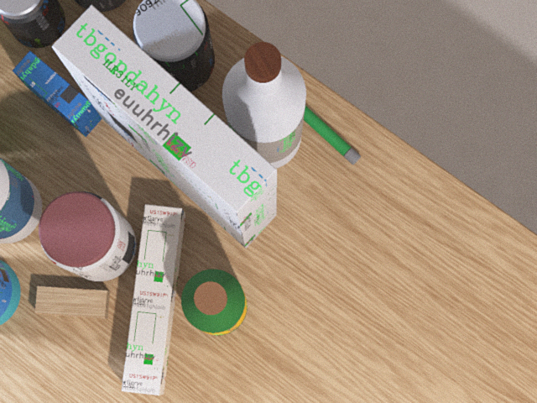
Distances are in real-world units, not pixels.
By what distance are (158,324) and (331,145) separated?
0.861ft

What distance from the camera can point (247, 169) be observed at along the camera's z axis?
91.6 cm

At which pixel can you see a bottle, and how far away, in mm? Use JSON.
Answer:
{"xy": [266, 102], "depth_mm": 980}

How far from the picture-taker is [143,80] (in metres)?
0.927

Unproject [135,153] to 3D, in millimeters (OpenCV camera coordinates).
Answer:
(-142, -51, 1208)

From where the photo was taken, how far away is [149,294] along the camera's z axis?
3.739 ft

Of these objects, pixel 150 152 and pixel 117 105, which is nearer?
pixel 117 105

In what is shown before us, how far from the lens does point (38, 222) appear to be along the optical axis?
1.196 m

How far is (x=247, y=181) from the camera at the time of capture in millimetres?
914

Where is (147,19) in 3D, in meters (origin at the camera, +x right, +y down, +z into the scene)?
(-0.116, -0.174, 1.088)

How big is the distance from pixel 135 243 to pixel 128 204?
1.79 inches

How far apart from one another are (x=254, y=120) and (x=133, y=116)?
0.127 metres

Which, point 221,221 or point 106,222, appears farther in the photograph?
point 221,221

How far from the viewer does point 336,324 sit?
118.1 cm

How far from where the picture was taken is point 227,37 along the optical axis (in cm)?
122.6

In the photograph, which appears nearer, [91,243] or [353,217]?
[91,243]

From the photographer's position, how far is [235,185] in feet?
2.998
